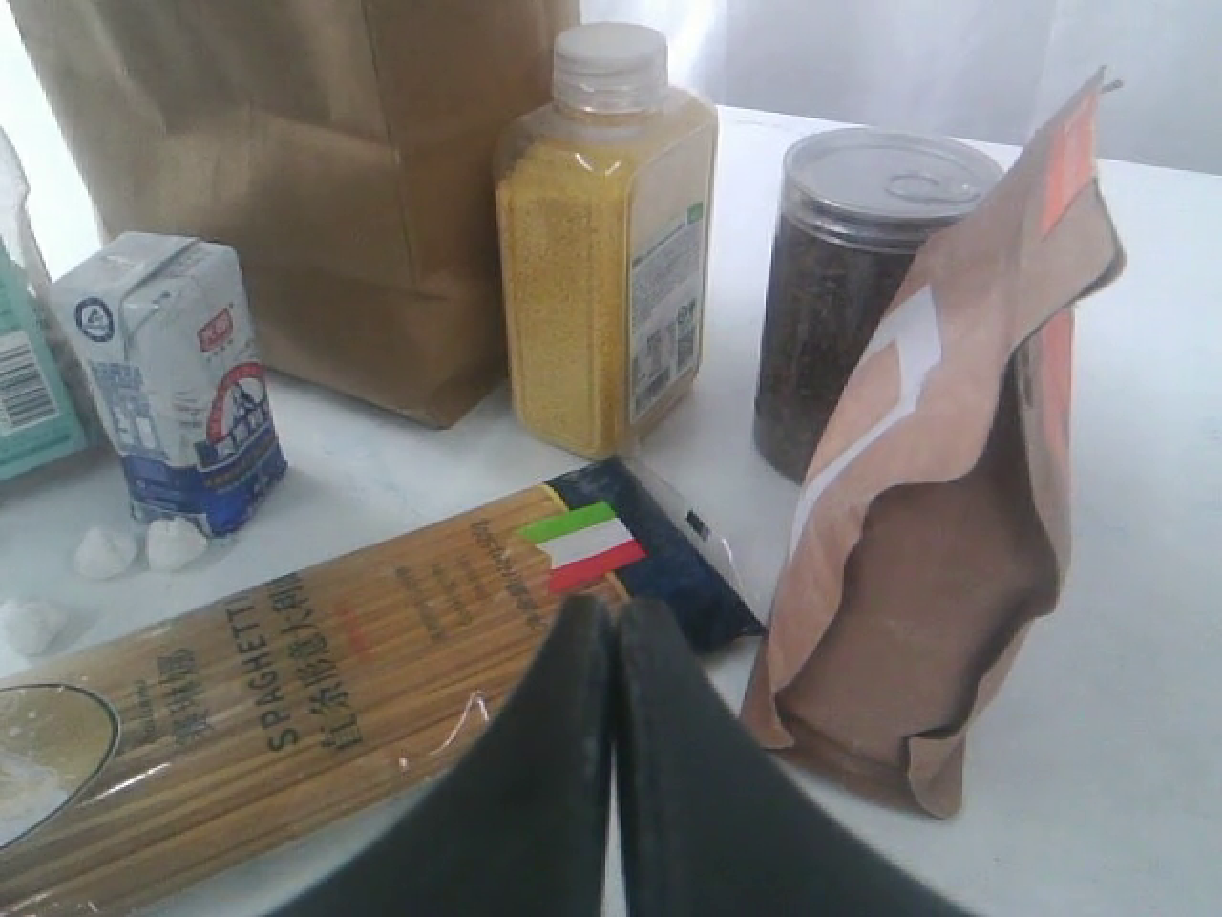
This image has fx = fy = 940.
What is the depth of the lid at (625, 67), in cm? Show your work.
True size ~ 3.9 cm
Edge pixels: (554, 67), (665, 67)
Size in pixels = 665 - 554 = 111 px
Distance from the camera = focal length * true size / size in pixels = 940 * 3.9 / 111 = 33.0 cm
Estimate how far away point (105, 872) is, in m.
0.230
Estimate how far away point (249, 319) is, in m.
0.332
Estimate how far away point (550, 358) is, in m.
0.369
